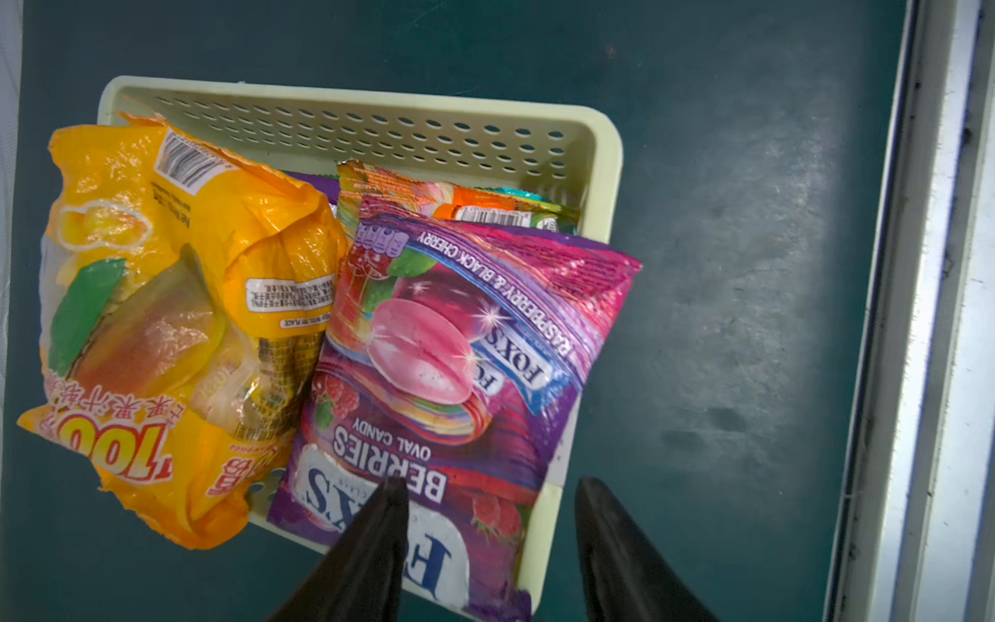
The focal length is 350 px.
What lateral and vertical jog brings the TCP onto the line toward the basket at pixel (377, 128) in centimetres? Use a full sentence. Answer: You point straight at the basket at pixel (377, 128) after moving 5.8 centimeters to the left and 8.1 centimeters up.
Can you tell how far the basket at pixel (377, 128) is from the camera in centimetres? Use a full sentence. Answer: The basket at pixel (377, 128) appears at a camera distance of 17.6 centimeters.
Please estimate how far the orange bag at pixel (161, 301) lies ahead of the gripper tips along its pointing axis. Use centimetres. Use a full sentence. Answer: The remaining forward travel before the fingers are even with the orange bag at pixel (161, 301) is 7.1 centimeters.
